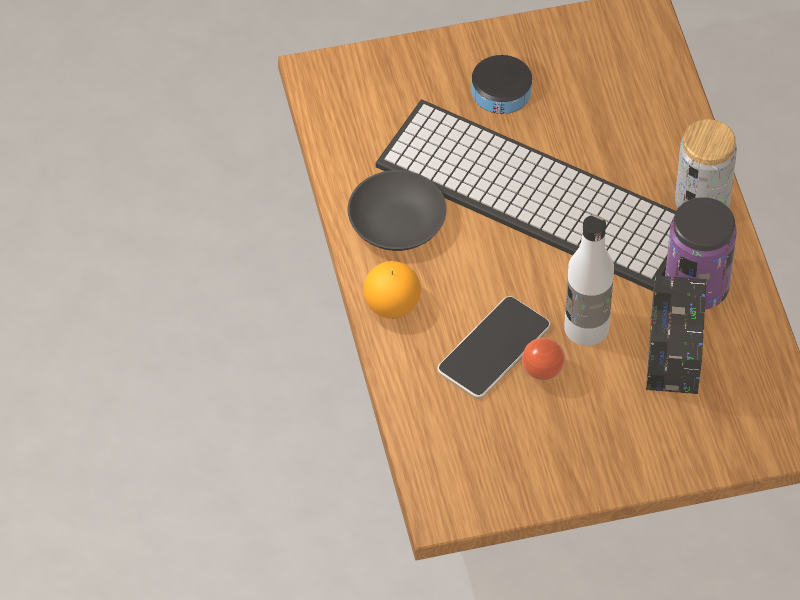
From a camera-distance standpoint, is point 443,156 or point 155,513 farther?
point 155,513

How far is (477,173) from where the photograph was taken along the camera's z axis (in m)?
4.896

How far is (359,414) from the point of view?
5486 mm

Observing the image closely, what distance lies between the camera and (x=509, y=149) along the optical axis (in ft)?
16.142

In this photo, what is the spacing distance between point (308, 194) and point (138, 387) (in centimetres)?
45.7

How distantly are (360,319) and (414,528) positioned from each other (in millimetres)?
338

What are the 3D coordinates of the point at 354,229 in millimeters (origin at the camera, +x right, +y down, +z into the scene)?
(-62, -96, 4819)

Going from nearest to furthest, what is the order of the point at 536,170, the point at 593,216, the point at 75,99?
the point at 593,216
the point at 536,170
the point at 75,99

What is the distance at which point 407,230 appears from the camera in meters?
4.854

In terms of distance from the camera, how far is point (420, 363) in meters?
4.730

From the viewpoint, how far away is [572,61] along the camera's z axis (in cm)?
503.4

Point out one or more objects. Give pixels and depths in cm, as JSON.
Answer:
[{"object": "ball", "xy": [543, 359], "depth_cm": 467.2}, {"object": "bowl", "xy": [397, 210], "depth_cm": 487.4}]

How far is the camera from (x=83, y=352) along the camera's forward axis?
5554 mm

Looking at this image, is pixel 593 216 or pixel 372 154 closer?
pixel 593 216

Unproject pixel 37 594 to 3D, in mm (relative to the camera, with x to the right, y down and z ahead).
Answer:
(-541, 440, 5297)

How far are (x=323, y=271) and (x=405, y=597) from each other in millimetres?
616

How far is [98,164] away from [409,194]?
1.023m

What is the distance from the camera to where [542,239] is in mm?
4841
